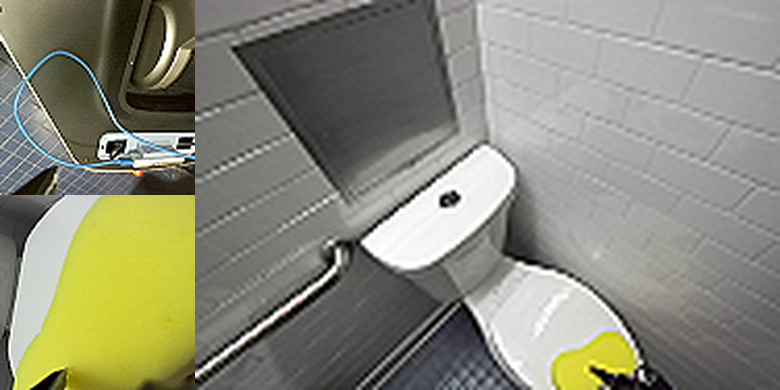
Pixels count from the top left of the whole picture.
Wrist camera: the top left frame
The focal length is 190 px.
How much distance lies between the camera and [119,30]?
0.863 feet

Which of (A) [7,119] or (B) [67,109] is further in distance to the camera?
(A) [7,119]

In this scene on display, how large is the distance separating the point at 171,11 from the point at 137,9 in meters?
0.048

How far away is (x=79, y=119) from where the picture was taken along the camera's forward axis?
0.302 m

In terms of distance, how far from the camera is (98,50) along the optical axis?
0.274m

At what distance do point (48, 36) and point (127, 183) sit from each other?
0.870m

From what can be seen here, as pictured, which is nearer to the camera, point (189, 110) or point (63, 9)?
point (63, 9)

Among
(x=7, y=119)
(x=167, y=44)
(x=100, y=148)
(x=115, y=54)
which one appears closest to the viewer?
(x=167, y=44)

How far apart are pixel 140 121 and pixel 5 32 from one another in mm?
252

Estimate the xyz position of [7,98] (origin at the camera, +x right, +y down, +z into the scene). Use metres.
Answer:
(-0.282, 0.003, 0.562)

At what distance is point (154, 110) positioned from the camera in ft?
1.018

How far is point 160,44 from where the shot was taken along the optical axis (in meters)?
0.227

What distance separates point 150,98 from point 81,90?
136 millimetres

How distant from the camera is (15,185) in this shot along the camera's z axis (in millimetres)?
712

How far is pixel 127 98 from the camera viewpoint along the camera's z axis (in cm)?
31.6

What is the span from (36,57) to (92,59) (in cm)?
8.0

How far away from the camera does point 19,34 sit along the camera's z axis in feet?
0.775

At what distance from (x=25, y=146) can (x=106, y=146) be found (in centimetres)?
43.5

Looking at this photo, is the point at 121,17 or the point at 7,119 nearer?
the point at 121,17

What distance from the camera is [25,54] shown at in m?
0.247

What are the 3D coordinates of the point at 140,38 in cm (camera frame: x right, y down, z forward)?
(5.5, -7.7, 24.8)

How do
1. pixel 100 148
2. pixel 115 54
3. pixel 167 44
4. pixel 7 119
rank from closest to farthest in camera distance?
pixel 167 44, pixel 115 54, pixel 100 148, pixel 7 119

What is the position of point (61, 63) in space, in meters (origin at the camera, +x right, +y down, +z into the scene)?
(-0.052, -0.049, 0.265)
